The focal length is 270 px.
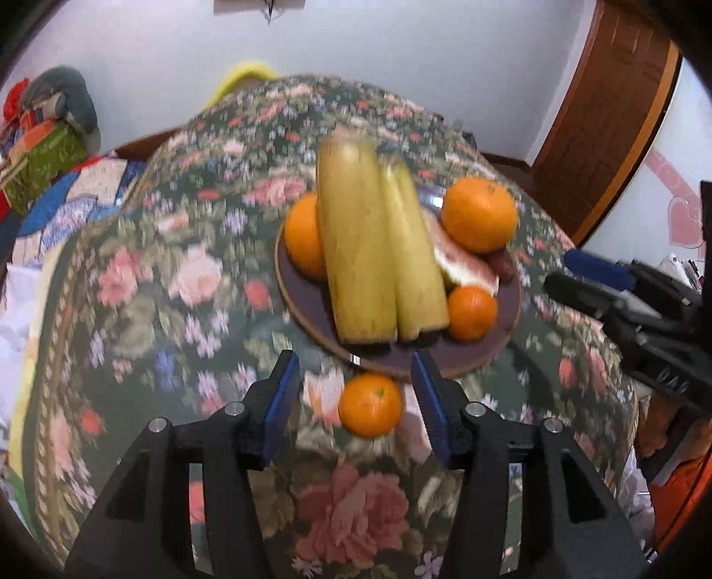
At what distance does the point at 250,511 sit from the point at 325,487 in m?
0.086

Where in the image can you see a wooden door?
[601,112]

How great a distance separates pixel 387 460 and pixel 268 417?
0.084 m

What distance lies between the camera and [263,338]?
0.524 ft

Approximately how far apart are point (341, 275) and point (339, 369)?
2.34 inches

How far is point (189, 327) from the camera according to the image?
0.149 m

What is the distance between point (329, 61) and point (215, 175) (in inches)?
47.43

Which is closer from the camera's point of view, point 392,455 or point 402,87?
point 392,455

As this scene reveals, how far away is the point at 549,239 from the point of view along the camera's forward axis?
302 mm

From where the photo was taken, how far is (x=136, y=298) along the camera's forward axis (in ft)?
0.474

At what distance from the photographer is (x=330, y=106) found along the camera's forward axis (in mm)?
430

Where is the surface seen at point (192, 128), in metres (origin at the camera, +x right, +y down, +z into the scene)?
(-0.341, -0.329, 0.421)

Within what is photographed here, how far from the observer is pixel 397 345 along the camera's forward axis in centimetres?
16.8

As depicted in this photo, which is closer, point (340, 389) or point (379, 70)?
point (340, 389)

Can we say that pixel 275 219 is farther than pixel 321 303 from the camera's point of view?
Yes

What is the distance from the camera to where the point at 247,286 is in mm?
175

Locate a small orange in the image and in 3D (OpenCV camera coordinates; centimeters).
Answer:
[370, 403], at (0.6, 5.6, 12.4)

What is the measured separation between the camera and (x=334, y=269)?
13.3cm

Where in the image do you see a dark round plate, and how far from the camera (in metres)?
(307, 307), 0.165 metres

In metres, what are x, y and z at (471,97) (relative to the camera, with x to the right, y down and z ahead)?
(0.724, -1.196, 1.317)
